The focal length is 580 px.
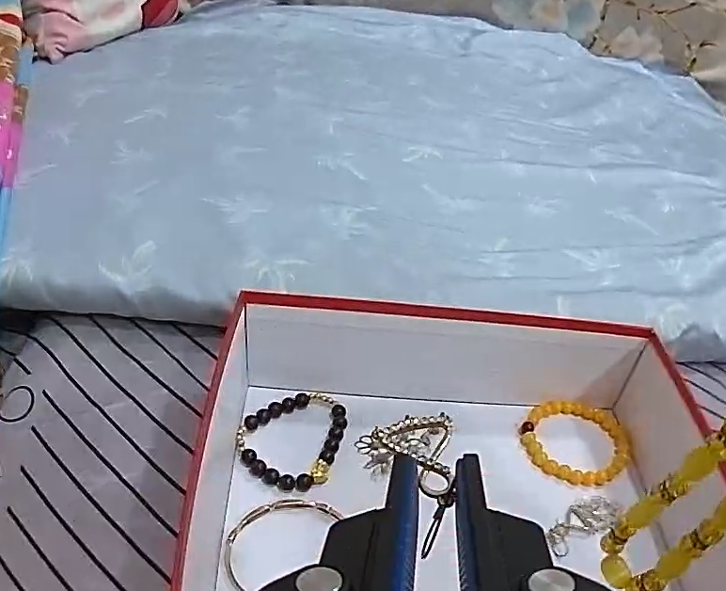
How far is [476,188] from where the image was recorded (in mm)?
478

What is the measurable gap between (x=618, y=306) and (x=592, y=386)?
7.3 cm

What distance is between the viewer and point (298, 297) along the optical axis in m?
0.286

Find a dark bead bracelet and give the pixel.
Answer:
(291, 440)

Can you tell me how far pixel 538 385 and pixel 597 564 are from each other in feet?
0.361

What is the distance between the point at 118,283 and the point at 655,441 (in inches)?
12.48

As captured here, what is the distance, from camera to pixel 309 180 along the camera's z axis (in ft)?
1.445

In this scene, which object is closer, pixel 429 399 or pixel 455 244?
pixel 429 399

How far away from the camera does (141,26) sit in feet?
2.544

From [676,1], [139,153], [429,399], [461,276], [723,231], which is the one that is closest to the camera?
[429,399]

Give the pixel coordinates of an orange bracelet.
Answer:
[574,440]

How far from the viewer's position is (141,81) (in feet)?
1.931

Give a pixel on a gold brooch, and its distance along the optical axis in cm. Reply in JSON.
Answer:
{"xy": [411, 438], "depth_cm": 29.8}

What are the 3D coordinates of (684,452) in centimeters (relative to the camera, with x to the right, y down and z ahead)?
(16.0, 7.9, 25.1)

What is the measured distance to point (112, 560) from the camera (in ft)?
0.714

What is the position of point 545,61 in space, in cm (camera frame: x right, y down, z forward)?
(30.3, -40.5, 90.0)

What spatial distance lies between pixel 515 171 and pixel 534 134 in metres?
0.137

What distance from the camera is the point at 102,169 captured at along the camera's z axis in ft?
1.362

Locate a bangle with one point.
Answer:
(271,540)

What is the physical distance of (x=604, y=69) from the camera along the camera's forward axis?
3.063ft

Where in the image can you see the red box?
(709,449)

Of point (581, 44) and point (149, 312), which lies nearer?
point (149, 312)
